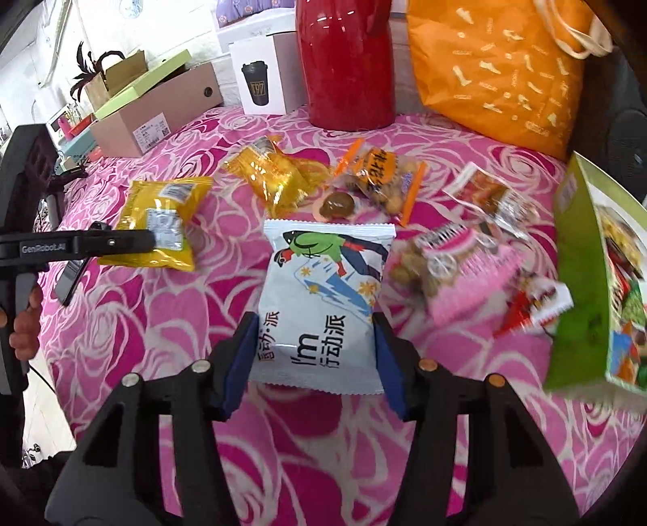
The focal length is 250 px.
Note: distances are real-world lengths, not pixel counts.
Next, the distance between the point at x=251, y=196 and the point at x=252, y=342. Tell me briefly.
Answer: Best guess: 6.8 inches.
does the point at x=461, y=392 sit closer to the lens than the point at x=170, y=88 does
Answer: yes
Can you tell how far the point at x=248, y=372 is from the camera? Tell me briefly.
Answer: The depth is 3.6 inches.
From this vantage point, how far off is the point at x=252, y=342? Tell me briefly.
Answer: Depth: 4.0 inches.
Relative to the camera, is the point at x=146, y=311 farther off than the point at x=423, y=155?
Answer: no
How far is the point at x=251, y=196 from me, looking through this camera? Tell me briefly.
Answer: Estimated at 9.5 inches.
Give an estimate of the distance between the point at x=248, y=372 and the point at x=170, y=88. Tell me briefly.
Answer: roughly 21.5 inches
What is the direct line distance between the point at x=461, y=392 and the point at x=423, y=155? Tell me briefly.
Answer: About 9.7 inches.
